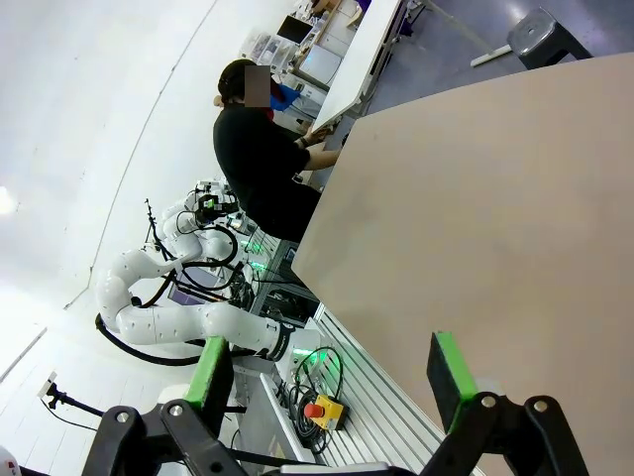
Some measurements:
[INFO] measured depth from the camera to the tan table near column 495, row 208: 0.51 m
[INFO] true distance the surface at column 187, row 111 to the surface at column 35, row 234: 2.89 m
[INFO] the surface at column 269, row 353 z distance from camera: 1.08 m
